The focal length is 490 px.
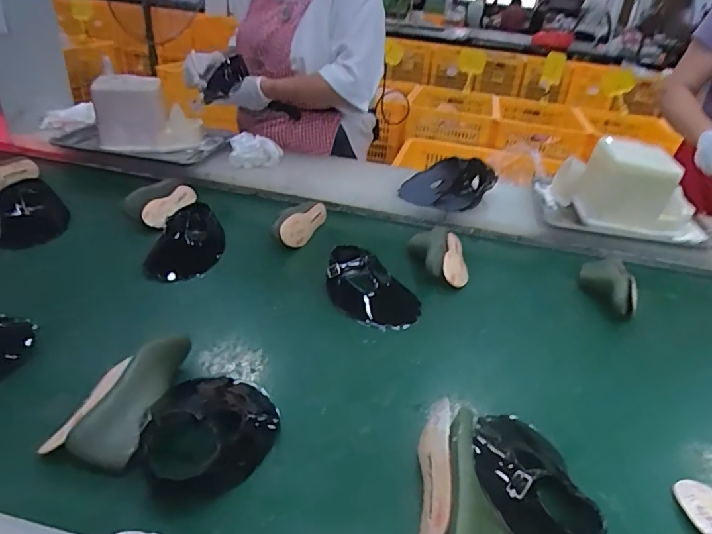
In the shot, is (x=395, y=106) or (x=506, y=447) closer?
(x=506, y=447)

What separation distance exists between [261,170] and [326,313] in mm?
578

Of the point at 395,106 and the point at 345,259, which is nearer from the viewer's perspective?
the point at 345,259

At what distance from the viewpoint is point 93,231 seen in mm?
1037

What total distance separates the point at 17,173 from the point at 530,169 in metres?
1.396

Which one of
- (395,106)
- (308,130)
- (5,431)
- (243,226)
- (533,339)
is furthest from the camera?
(395,106)

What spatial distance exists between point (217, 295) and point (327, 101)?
2.074 feet

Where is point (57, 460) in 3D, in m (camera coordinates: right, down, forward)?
(-0.322, 0.210, 0.548)

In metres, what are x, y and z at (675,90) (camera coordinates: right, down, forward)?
(0.785, -0.433, 1.156)

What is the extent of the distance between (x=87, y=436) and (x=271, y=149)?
34.44 inches

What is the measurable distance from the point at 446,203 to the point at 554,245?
263 millimetres

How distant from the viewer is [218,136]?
4.699 ft

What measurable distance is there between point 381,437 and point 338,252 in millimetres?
374

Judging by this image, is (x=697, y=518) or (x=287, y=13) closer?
(x=697, y=518)

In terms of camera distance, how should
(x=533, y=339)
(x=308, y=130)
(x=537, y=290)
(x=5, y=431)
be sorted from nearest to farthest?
(x=5, y=431) < (x=533, y=339) < (x=537, y=290) < (x=308, y=130)

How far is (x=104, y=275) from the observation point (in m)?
0.923

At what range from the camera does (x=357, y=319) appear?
81.2 centimetres

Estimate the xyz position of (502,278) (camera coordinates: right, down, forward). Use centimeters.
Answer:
(29.2, 2.3, 95.6)

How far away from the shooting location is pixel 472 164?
3.820 feet

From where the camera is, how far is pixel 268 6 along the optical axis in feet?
4.062

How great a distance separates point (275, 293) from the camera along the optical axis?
877mm

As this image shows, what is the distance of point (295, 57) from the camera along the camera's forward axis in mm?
1237

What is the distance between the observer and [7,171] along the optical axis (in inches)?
45.11
